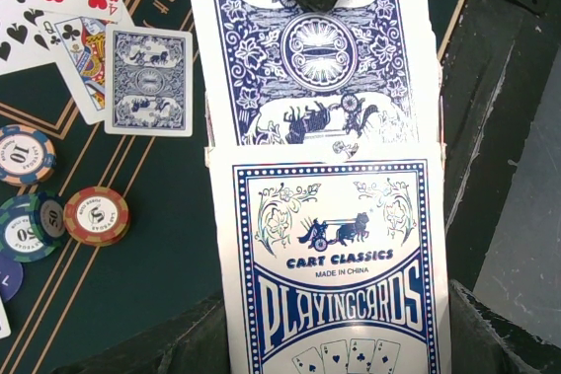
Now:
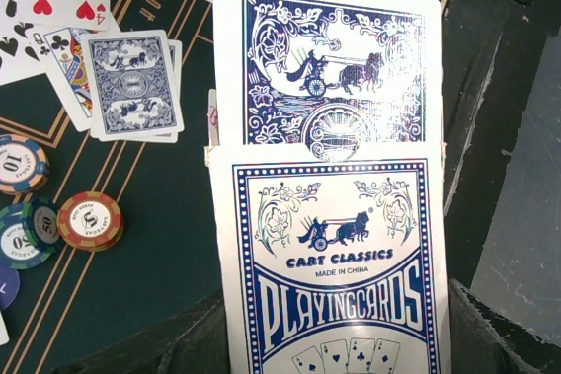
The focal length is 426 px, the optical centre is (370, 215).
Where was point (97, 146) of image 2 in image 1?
[105, 139]
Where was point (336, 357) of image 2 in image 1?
moved
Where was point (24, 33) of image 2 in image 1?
[34, 20]
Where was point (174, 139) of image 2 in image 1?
[183, 136]
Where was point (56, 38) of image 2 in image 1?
[67, 28]
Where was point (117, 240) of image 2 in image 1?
[122, 236]
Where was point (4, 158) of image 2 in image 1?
[11, 149]
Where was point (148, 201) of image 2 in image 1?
[155, 198]
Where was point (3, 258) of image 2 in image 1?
[7, 250]
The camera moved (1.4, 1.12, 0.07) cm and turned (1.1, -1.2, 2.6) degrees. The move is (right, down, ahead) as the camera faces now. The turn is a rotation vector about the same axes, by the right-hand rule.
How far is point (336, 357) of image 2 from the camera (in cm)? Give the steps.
Match in image 1: it moved, so can't triangulate
Estimated depth ≈ 11.5 cm
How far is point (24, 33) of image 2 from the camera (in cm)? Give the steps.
Match in image 1: (34, 20)
Lens distortion: small
With the camera's turn undone = (34, 20) rotated by (-1.1, 1.2, -2.6) degrees = (43, 48)
Shift in x = 43 - 24 = 19 px
Pixels from centre = 43 - 370 = -327 px
Depth = (focal length * move right - pixels from centre * move ahead) / shift = (426 * 1.4 - (-327) * 0.07) / 19 = (596.4 - (-22.89)) / 19 = 619.29 / 19 = 32.6 cm
